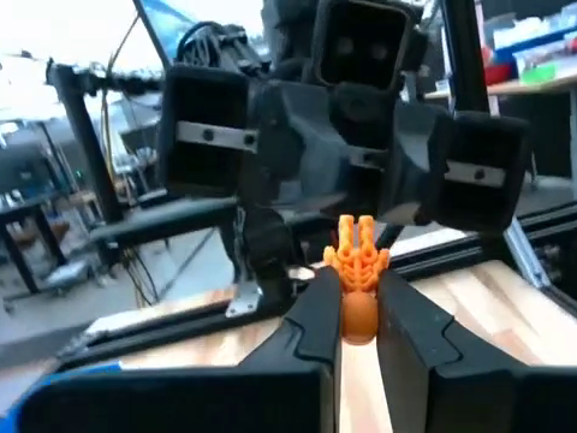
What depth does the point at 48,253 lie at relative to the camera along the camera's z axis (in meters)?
4.32

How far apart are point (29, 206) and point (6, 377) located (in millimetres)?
1775

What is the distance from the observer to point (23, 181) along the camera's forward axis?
12.714 ft

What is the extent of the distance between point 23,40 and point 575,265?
452.5 centimetres

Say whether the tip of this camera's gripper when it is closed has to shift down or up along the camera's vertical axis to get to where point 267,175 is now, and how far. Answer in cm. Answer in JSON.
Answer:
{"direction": "up", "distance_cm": 3.9}

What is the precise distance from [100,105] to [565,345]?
1118mm

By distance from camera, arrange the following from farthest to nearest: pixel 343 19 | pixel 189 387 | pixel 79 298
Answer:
1. pixel 79 298
2. pixel 343 19
3. pixel 189 387

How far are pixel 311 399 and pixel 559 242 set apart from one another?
0.69 meters

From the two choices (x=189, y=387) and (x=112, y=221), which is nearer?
(x=189, y=387)

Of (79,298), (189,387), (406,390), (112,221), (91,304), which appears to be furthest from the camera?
(79,298)

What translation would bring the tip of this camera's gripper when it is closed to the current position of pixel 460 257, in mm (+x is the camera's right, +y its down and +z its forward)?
(254, 46, 487)

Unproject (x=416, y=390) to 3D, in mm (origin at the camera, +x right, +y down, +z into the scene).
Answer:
(23, 32, 69)

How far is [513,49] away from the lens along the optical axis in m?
2.12

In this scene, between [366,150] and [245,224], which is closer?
[366,150]

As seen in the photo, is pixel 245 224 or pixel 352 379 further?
pixel 245 224

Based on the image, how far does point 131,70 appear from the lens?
3.598 feet

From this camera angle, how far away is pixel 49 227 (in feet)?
13.96

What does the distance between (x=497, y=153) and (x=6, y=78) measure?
5.64 m

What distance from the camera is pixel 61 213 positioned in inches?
175.21

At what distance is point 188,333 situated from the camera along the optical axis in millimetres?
641

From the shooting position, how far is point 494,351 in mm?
61

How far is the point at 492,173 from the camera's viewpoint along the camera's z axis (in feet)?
0.65

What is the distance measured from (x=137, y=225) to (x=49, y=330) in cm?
280.7

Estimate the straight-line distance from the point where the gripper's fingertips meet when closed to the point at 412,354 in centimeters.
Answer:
3.9

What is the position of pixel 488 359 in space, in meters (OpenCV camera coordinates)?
(0.032, 0.022, 0.058)

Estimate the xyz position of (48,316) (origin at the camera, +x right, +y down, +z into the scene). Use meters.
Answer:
(-2.054, 0.866, 3.517)

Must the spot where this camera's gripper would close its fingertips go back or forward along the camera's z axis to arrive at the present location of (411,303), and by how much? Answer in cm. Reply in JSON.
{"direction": "back", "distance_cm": 2.7}
